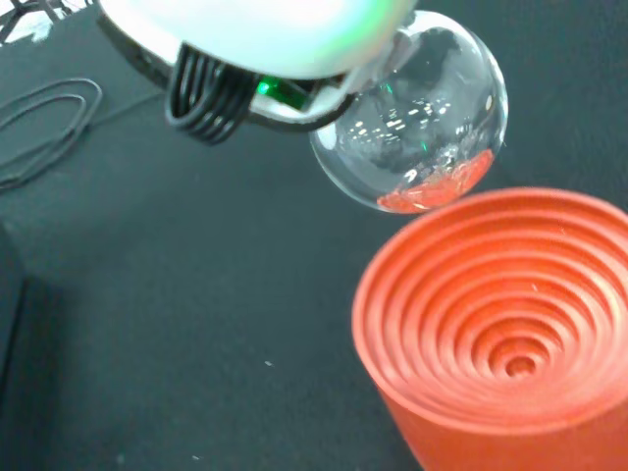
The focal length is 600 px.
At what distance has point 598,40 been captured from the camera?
33.8 cm

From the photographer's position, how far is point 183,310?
30.4 cm

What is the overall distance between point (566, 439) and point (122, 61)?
52.8 centimetres

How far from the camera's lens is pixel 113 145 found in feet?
1.492

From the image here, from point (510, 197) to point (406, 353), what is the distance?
0.216 feet

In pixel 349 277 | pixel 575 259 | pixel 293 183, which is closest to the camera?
pixel 575 259

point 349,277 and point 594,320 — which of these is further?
point 349,277

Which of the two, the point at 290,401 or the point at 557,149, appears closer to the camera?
the point at 290,401

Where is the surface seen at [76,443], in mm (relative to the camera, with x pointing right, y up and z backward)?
(-107, -92, -270)

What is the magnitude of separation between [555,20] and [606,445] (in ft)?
0.943

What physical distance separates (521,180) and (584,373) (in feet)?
0.441

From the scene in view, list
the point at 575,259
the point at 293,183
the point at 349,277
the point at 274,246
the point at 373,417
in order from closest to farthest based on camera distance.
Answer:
the point at 575,259, the point at 373,417, the point at 349,277, the point at 274,246, the point at 293,183

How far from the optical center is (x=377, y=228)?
11.70 inches

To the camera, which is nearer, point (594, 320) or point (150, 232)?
point (594, 320)

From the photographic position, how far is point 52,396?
0.968 feet

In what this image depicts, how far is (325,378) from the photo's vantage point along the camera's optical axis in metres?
0.248

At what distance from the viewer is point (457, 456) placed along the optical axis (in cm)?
17.1

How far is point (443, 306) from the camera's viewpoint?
0.210 m

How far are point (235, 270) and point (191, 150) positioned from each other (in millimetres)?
132

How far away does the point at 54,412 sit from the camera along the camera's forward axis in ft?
0.943

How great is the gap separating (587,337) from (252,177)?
0.227 metres

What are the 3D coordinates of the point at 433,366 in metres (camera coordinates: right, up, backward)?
(0.038, -0.042, -0.194)

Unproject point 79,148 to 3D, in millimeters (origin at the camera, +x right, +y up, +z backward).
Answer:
(-185, 69, -472)
